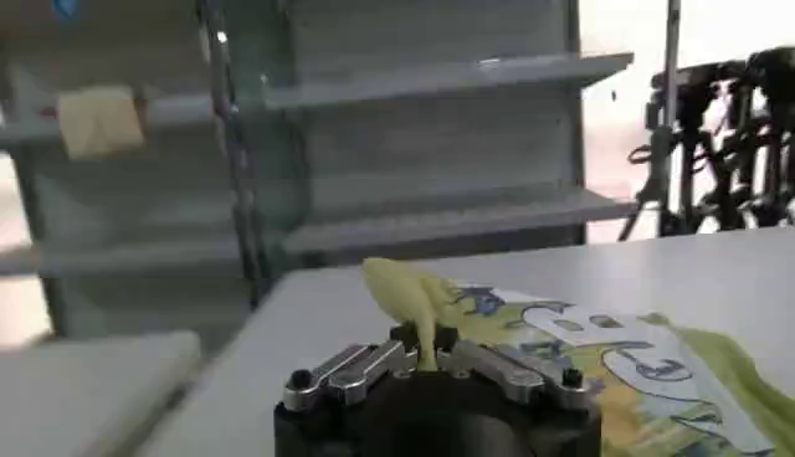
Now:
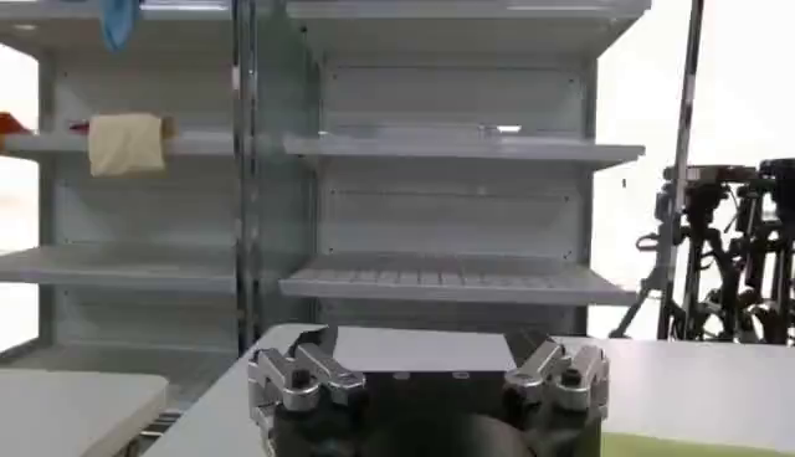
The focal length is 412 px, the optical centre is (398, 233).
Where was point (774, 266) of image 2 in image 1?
[765, 160]
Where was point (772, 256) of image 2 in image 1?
[762, 151]
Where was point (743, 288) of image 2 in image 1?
[736, 186]
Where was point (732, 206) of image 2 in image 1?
[722, 106]
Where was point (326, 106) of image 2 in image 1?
[298, 56]
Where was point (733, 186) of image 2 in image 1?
[723, 85]
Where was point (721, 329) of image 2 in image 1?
[716, 229]
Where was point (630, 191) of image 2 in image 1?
[620, 103]
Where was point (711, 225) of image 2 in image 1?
[702, 128]
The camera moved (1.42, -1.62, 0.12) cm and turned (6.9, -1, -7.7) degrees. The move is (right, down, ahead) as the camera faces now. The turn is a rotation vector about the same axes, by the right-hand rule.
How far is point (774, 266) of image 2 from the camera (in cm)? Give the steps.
In image 1: (765, 160)
Lens distortion: small
Without the rotation = (765, 160) rotated by (-6.9, 1, 7.7) degrees = (779, 260)
Shift in y = 260 - 266 = -6 px, too small to triangulate
Depth by eye ≈ 117.9 cm
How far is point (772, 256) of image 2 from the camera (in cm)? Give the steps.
In image 1: (762, 151)
Lens distortion: small
Without the rotation = (762, 151) rotated by (-6.9, 1, 7.7) degrees = (776, 251)
Shift in y = 251 - 256 = -5 px, too small to triangulate
Depth by eye ≈ 118.0 cm
